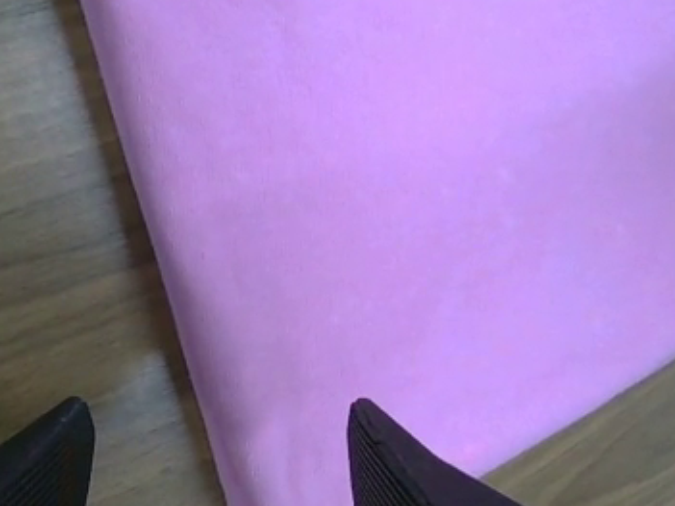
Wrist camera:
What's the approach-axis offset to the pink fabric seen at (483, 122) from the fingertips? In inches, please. About 3.0 inches
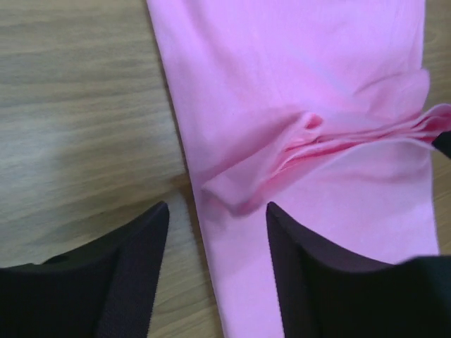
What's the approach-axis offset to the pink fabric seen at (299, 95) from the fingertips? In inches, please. About 4.1 inches
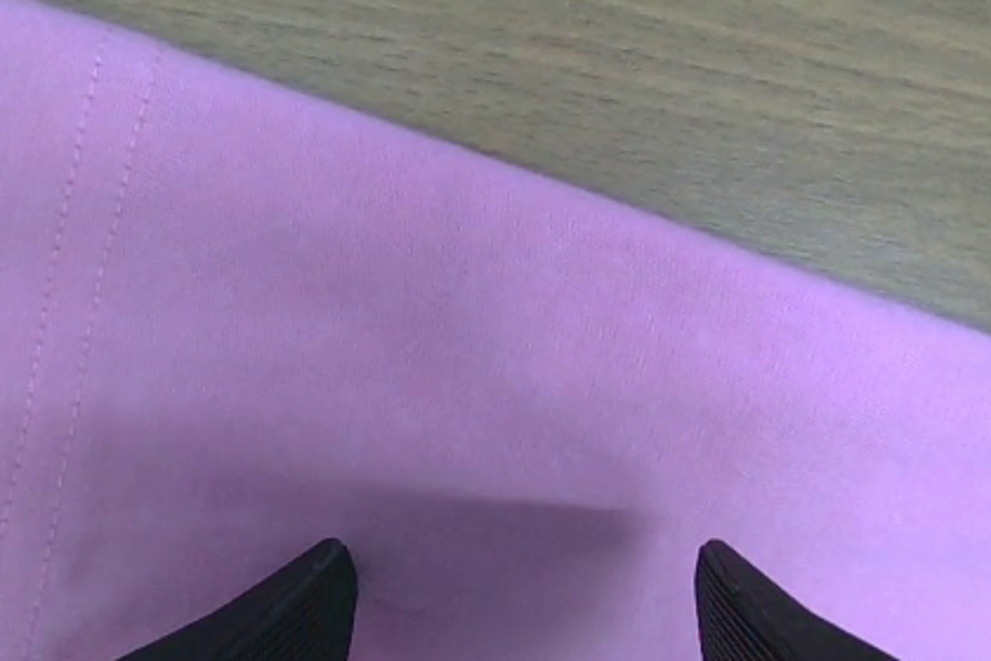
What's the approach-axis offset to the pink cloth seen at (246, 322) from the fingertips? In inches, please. About 1.0 inches
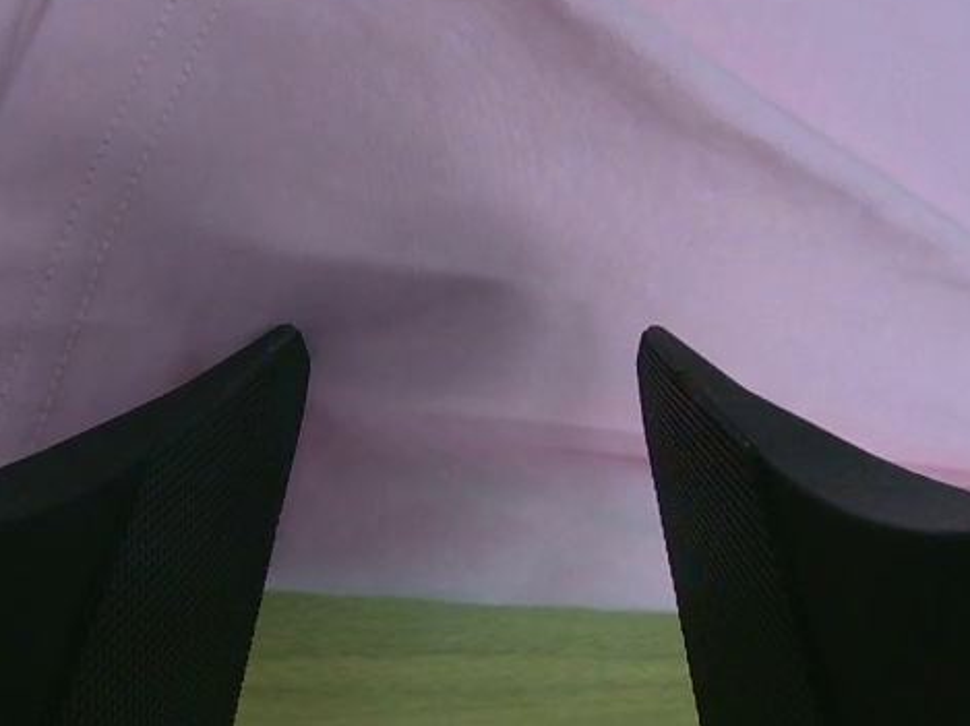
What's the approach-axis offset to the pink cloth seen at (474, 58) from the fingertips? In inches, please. About 1.9 inches
